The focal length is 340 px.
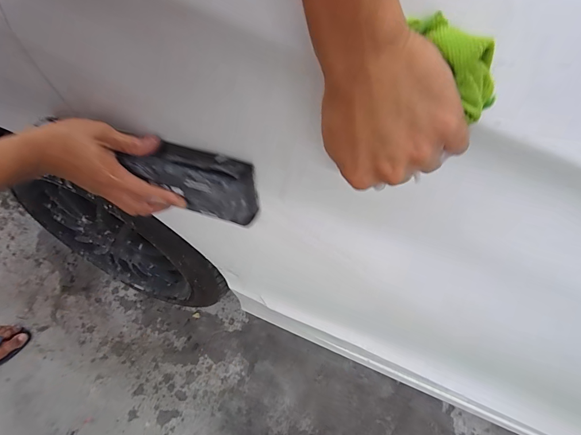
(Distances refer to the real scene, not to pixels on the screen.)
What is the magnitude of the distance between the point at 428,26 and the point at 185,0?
7.48 inches

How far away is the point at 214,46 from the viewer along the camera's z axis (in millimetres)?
299

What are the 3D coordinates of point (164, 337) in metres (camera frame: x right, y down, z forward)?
(-0.379, 0.359, 1.021)

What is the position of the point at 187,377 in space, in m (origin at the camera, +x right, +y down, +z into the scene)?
(-0.292, 0.454, 0.959)

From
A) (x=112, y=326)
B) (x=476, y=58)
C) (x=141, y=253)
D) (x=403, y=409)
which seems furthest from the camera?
(x=112, y=326)

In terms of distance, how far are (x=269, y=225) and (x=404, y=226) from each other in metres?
0.168

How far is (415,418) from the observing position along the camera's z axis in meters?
0.924

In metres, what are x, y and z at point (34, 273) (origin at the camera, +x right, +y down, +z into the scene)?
(-0.844, 0.185, 1.131)

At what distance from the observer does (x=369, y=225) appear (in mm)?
370

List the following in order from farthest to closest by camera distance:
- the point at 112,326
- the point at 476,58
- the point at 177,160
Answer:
the point at 112,326 > the point at 177,160 > the point at 476,58

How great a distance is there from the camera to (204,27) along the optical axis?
0.290 m

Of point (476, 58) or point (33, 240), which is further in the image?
point (33, 240)

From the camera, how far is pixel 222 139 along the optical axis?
0.364 m

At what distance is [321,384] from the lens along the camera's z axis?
963 millimetres

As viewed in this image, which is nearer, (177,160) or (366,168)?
(366,168)

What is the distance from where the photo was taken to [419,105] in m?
0.207

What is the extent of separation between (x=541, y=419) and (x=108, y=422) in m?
0.977

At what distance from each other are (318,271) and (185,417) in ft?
2.303

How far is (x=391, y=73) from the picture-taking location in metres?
0.203

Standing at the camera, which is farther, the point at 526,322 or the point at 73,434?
the point at 73,434

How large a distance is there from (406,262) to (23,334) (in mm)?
1122

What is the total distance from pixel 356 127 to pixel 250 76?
130 mm

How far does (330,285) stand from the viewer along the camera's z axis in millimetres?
509
